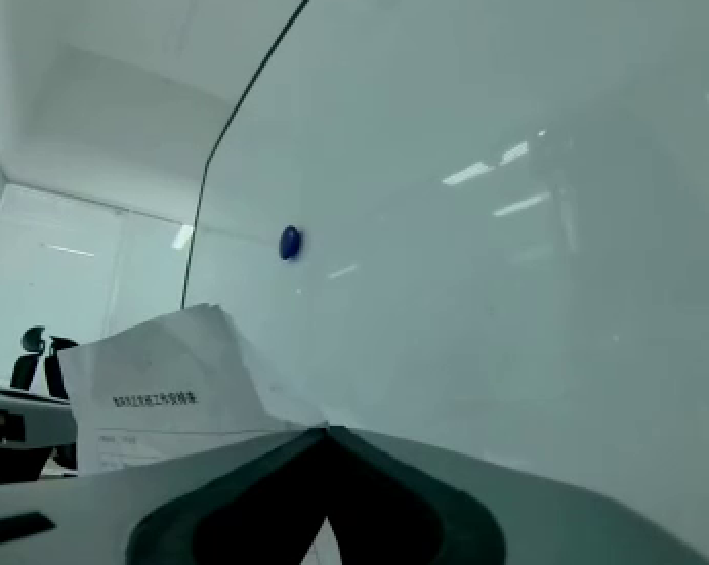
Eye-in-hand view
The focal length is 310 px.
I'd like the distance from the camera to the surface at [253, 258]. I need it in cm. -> I'd say 33.6cm.
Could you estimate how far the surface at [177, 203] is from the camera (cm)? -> I'd say 254.5cm.
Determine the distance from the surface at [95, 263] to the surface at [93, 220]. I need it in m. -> Just about 0.388m.
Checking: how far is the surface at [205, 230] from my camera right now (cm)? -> Maybe 62.2cm.
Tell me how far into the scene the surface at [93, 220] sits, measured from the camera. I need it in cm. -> Roughly 211.0cm from the viewpoint.
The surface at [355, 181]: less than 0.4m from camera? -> yes
